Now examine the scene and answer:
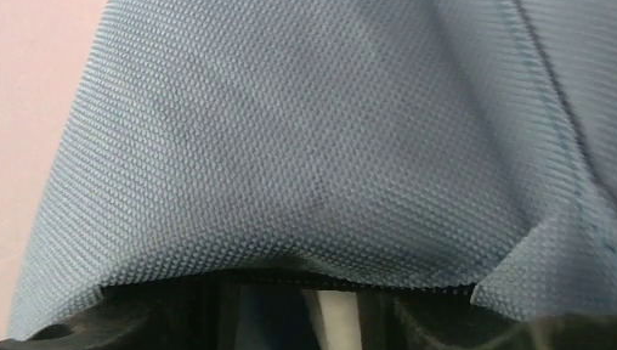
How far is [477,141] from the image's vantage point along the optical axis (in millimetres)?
104

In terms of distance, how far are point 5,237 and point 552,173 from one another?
1.980 feet

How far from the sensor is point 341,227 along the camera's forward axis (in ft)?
0.319

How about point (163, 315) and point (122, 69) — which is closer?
point (163, 315)

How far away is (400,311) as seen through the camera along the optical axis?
8.4 cm

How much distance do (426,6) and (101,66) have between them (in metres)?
0.071

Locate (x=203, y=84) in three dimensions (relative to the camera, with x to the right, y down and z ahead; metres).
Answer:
(-0.021, -0.018, 0.104)

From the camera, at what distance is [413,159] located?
100 millimetres

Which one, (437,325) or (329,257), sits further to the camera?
(329,257)

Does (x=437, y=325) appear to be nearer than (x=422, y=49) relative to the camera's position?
Yes

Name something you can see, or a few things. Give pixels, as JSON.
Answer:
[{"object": "white marker", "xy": [339, 334]}]

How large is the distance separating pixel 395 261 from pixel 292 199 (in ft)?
0.075

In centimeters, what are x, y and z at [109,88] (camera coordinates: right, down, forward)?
(-4.0, -1.8, 10.7)

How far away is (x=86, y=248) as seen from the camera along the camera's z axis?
97mm

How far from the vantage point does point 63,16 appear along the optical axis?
0.552 meters

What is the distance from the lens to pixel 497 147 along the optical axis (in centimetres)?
10.5

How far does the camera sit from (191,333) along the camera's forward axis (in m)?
0.100

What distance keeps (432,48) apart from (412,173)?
0.100 ft
